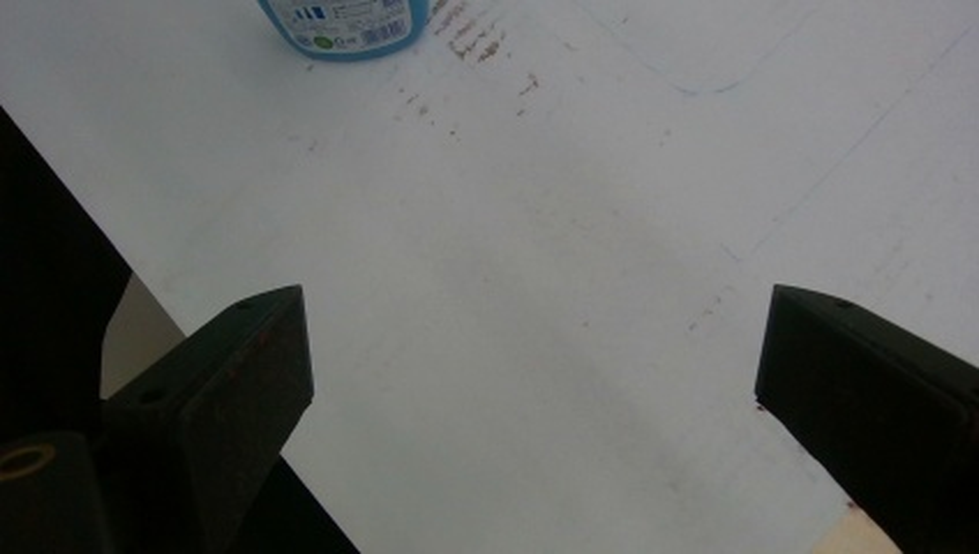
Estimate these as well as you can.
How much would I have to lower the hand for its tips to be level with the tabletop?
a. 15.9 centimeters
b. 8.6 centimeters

a

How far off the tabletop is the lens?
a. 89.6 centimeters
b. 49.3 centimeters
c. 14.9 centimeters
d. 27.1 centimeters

d

